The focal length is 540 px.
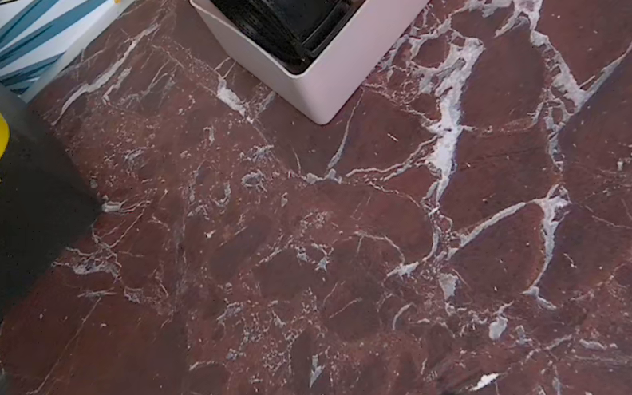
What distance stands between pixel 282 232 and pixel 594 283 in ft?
0.586

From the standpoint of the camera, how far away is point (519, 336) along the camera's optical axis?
1.085ft

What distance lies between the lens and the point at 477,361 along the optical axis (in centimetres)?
33.2

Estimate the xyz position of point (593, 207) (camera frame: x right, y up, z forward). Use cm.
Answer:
(15.3, -0.1, 34.0)

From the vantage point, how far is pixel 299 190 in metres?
0.385

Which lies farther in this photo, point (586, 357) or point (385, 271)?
point (385, 271)

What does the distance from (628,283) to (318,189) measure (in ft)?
0.577

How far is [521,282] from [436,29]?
0.168 meters

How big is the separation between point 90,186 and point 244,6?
195 millimetres

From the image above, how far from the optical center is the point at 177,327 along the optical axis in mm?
376

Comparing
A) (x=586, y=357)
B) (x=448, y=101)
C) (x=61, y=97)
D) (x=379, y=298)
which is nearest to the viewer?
(x=586, y=357)

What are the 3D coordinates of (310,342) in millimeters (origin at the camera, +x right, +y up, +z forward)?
(-7, -82, 354)

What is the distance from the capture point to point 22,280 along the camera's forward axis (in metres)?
0.394

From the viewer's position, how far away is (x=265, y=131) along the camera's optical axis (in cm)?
40.5

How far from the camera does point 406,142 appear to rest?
0.376 metres

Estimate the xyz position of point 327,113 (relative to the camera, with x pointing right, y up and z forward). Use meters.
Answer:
(0.006, 0.057, 0.382)

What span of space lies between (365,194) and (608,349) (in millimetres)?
147

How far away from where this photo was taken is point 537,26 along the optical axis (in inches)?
14.88

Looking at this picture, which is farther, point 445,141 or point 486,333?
point 445,141

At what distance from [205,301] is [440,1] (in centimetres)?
26.3

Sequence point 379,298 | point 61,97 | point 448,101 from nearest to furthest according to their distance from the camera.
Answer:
point 379,298 < point 448,101 < point 61,97

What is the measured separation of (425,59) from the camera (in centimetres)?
39.0
